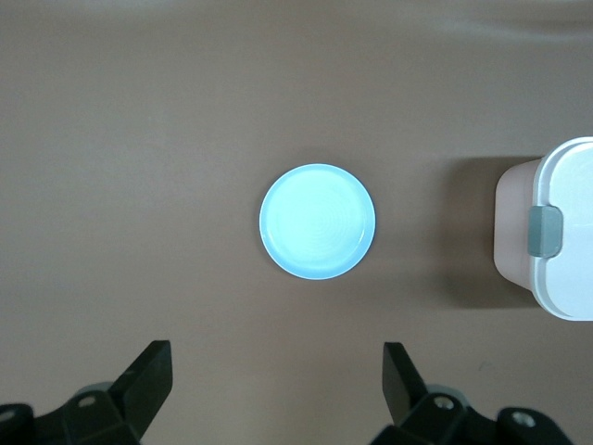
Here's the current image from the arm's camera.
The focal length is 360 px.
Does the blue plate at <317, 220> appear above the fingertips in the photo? yes
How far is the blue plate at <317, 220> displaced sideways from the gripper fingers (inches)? right by 1.5 inches
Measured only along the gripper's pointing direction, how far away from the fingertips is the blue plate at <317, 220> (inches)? 16.9 inches
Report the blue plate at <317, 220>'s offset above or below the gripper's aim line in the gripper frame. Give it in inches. up by 1.4 inches
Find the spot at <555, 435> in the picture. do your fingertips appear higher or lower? higher
